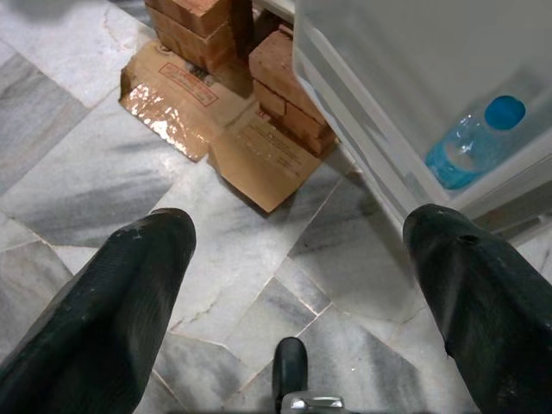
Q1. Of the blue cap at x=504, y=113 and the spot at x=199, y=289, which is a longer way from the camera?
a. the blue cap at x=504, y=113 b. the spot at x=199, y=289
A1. b. the spot at x=199, y=289

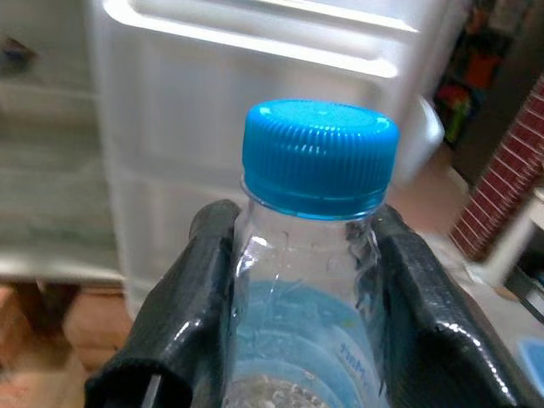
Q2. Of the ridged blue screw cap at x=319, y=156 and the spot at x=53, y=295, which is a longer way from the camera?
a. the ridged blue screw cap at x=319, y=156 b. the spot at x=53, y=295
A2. b. the spot at x=53, y=295

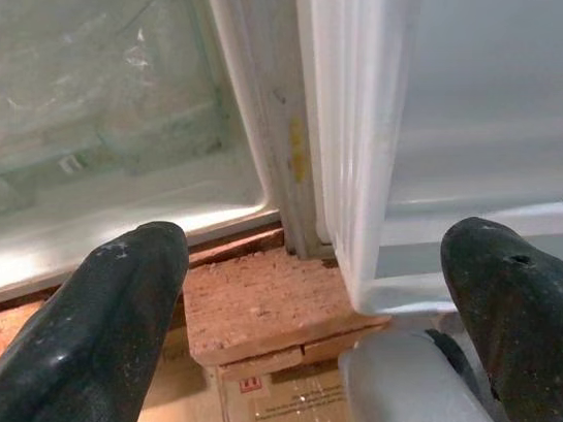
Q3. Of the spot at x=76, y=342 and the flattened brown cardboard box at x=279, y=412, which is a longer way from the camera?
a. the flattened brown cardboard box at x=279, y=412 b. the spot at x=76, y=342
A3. a. the flattened brown cardboard box at x=279, y=412

